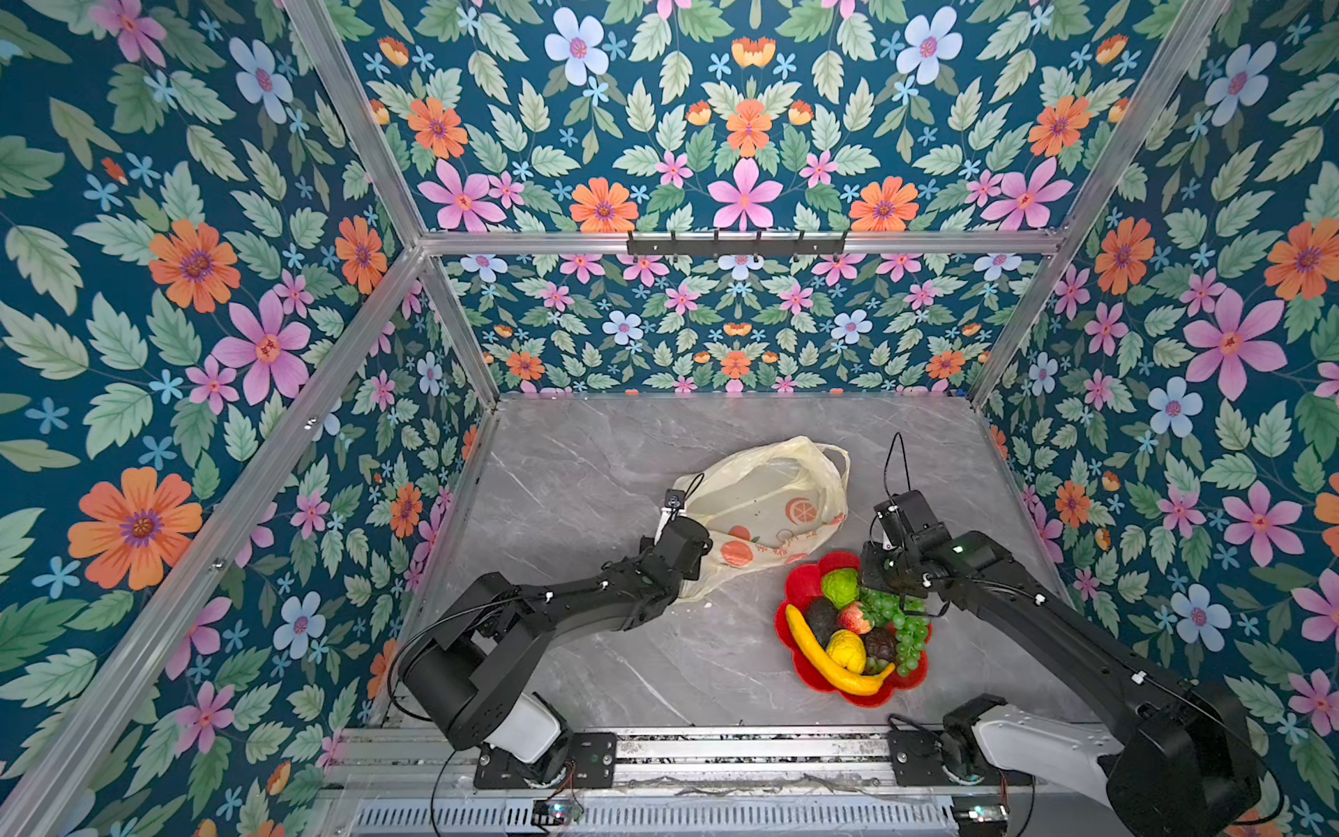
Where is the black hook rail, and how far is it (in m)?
(835, 249), 0.943 m
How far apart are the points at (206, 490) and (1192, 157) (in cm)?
134.2
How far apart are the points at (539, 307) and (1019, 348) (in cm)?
104.1
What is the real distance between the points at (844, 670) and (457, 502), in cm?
84.3
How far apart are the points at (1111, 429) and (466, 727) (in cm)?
103.6
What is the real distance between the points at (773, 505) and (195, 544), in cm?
84.5
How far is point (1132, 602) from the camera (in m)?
0.84
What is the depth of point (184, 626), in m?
0.51
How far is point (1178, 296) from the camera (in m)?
0.74
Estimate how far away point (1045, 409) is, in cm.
104.5
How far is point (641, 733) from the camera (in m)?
0.79
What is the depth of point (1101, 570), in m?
0.90
